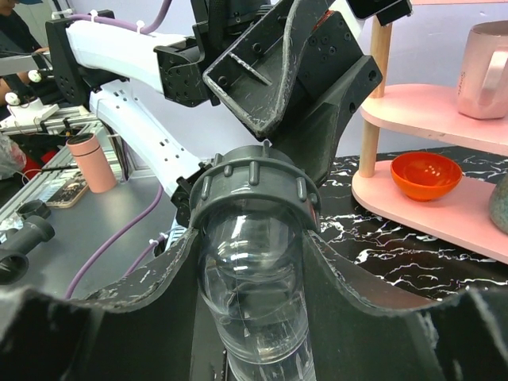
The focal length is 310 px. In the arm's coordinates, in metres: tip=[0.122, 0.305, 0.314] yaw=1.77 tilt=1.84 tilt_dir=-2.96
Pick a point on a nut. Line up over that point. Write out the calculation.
Nut: at (254, 186)
Going straight down, the gripper lands at: (253, 234)
Offset right in the image ≈ 0.004 m
Offset up in the image ≈ 0.002 m
Image right, in the arm's axes = (cos(yaw), sin(yaw)) = (cos(1.77), sin(1.77)) = (-0.198, 0.980)
Image up, in the arm's axes = (-sin(yaw), cos(yaw)) = (-0.980, -0.198)
Move = offset right × image right + offset up × image up = 0.004 × (-0.198, 0.980) + 0.002 × (-0.980, -0.198) = (-0.003, 0.004) m
New position = tip + move = (0.122, 0.305) + (-0.003, 0.004) = (0.119, 0.309) m
Distance to move = √((-0.003)² + 0.004²) = 0.005 m
Lined up before the move (within 0.02 m)? 0.005 < 0.02, so yes
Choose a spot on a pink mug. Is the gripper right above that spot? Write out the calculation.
Pink mug: at (484, 71)
Going straight down, the gripper lands at: (253, 234)
Offset right in the image ≈ 0.281 m
Offset up in the image ≈ 0.287 m
Image right, in the arm's axes = (cos(yaw), sin(yaw)) = (cos(1.77), sin(1.77)) = (-0.198, 0.980)
Image up, in the arm's axes = (-sin(yaw), cos(yaw)) = (-0.980, -0.198)
Move = offset right × image right + offset up × image up = 0.281 × (-0.198, 0.980) + 0.287 × (-0.980, -0.198) = (-0.337, 0.219) m
New position = tip + move = (0.122, 0.305) + (-0.337, 0.219) = (-0.215, 0.524) m
Distance to move = √((-0.337)² + 0.219²) = 0.402 m
Lined up (within 0.02 m)? 0.402 ≥ 0.02, so no
